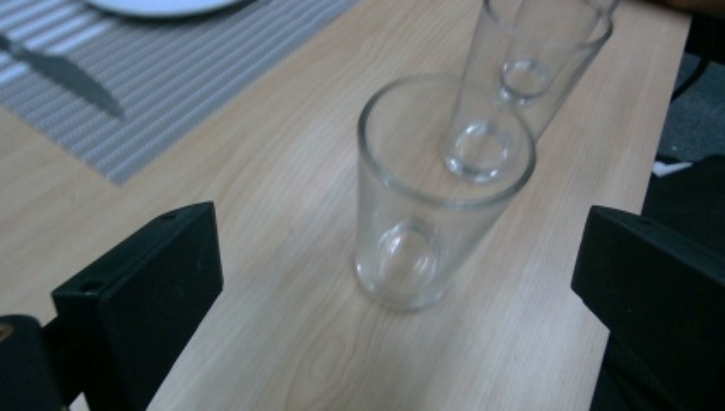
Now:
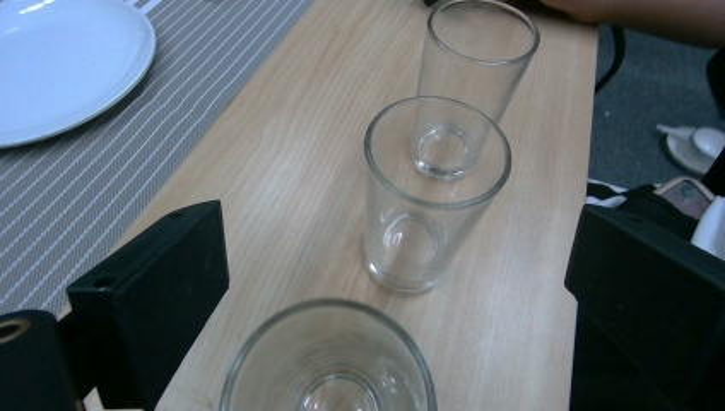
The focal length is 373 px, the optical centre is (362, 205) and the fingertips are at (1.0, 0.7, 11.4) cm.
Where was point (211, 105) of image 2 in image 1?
[316, 19]
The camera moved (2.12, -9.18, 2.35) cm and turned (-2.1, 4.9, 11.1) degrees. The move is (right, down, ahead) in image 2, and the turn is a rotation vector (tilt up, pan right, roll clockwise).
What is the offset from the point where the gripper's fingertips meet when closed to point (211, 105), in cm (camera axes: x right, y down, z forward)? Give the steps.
In image 1: (316, 19)
Lens distortion: small
With the camera's turn undone = (316, 19) rotated by (2.1, -4.9, -11.1) degrees = (244, 14)
Shift in y = 14 - 105 = -91 px
Pixels from centre = 14 - 205 = -191 px
Depth = (focal length × move down - pixels from centre × move ahead) / shift = (373 × (-9.18) - (-191) × 2.35) / (-91) = (-3424.14 - (-448.85)) / (-91) = -2975.29 / (-91) = 32.7 cm
Right of the camera ≈ -13.4 cm
Down from the camera ≈ -8.9 cm
Offset = (right, down, depth) - fingertips = (-13.4, -8.9, 32.7) - (1.0, 0.7, 11.4) = (-14.4, -9.6, 21.3) cm
Between the fingers? no
